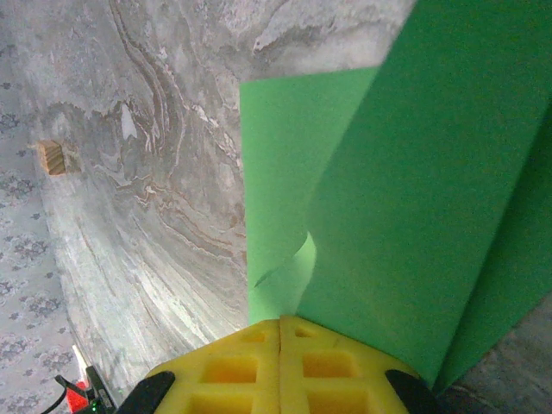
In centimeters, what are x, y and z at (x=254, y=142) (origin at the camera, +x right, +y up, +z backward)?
(-0.6, 1.7, -9.1)

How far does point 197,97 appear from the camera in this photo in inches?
4.40

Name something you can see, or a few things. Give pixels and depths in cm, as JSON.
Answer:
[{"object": "paper", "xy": [414, 172], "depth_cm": 5.9}]

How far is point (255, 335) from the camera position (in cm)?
8.1

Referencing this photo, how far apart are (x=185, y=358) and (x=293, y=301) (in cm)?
3.3

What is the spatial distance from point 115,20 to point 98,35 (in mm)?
31

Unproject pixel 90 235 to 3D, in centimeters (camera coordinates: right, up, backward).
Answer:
(-16.7, -2.5, -30.1)

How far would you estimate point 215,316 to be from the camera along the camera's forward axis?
0.134 m

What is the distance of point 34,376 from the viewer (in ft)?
2.072

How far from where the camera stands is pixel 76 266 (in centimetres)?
41.2

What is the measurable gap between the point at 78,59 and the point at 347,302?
0.234 metres

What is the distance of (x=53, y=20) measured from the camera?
0.252 metres

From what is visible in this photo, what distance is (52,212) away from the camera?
19.68 inches

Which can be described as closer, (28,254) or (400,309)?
(400,309)

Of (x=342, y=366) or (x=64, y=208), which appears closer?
(x=342, y=366)

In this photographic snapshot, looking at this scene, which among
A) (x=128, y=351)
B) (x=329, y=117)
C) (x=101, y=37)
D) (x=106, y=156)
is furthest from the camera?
(x=128, y=351)

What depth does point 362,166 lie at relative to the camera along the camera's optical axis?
0.067 meters

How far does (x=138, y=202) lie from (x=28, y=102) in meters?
0.433
